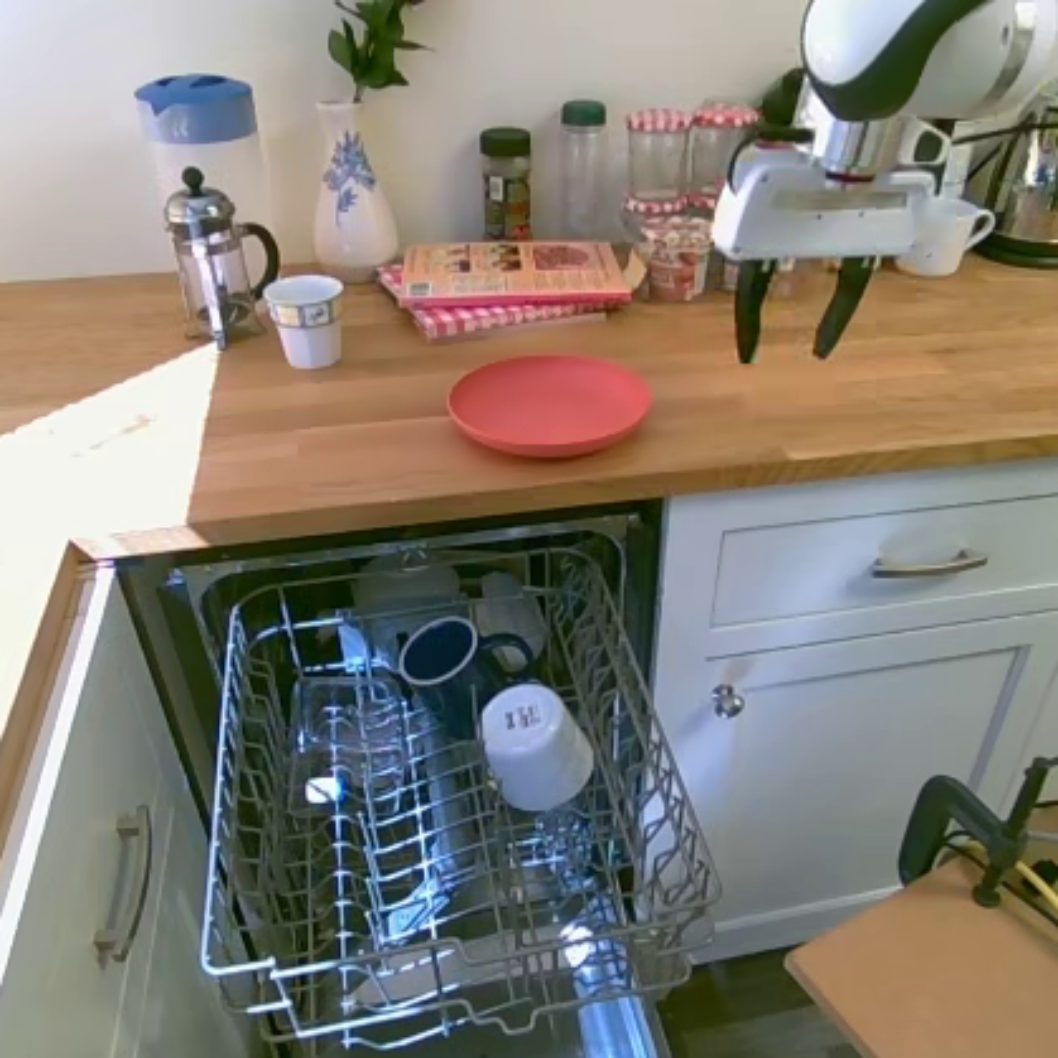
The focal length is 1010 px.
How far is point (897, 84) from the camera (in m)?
0.62
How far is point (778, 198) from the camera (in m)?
0.78
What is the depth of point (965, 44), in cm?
62.2
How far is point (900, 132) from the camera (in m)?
0.76
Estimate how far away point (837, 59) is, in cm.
62.4
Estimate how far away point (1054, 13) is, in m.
0.65
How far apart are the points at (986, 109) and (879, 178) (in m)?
0.12
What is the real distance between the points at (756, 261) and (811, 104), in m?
0.12
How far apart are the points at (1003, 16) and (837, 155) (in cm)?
15.0
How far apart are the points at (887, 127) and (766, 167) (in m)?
0.09
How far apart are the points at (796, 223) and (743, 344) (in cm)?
11.2
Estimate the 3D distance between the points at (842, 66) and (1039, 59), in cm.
14.5
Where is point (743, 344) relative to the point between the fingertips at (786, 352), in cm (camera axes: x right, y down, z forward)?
-4.3, 0.0, -2.6
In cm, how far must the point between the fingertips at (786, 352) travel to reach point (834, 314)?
5.2
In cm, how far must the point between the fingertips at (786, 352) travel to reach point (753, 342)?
5.3
